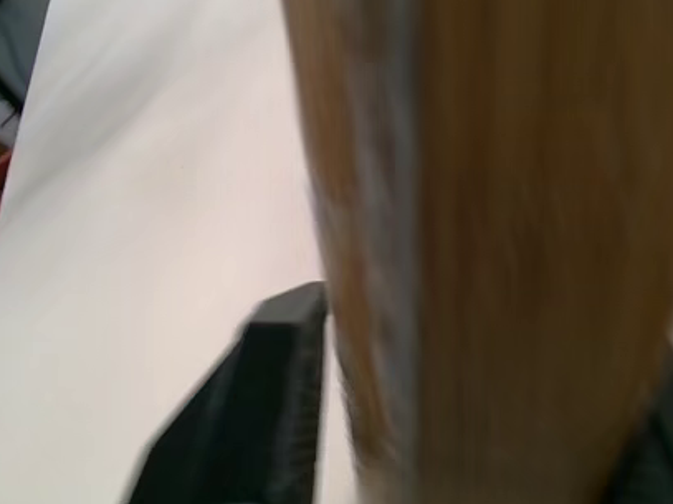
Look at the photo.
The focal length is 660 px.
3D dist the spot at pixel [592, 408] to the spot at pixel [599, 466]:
0.9 cm
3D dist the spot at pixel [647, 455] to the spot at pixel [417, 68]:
4.0 cm
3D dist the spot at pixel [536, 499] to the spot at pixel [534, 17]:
4.6 cm
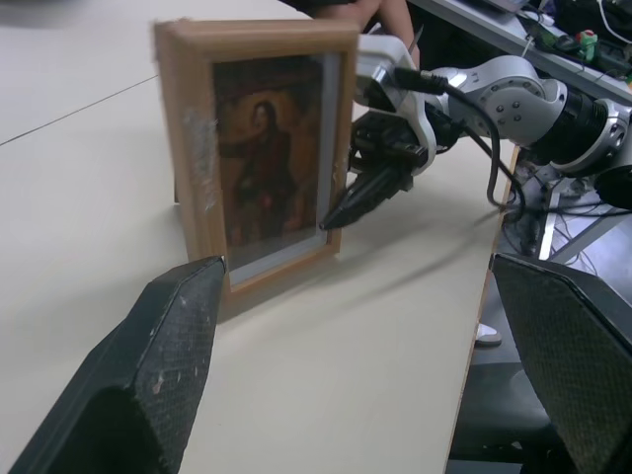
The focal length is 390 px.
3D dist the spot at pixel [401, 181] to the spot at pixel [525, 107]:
12.3 cm
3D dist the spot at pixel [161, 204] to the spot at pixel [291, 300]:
12.4 cm
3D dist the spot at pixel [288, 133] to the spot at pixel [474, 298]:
20.6 cm
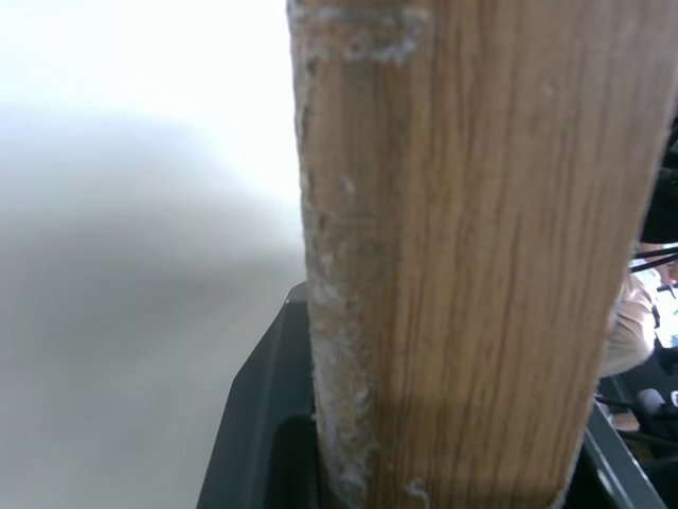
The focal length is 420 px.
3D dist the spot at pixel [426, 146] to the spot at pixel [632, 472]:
5.8 cm
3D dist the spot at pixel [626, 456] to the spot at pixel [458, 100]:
6.0 cm
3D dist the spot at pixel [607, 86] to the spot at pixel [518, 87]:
0.9 cm
